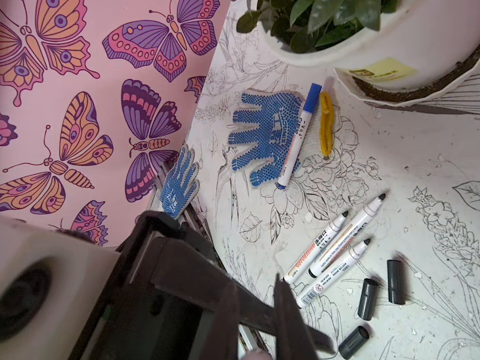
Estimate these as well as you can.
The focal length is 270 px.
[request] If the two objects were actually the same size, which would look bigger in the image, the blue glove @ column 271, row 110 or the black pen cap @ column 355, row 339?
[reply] the black pen cap
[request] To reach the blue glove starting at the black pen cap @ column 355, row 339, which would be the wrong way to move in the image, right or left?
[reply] right
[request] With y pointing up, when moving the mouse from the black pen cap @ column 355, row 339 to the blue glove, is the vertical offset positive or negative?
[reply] positive
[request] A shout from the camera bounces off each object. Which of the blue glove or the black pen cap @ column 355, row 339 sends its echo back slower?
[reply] the blue glove
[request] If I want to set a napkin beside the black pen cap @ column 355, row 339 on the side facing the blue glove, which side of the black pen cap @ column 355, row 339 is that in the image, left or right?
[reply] left
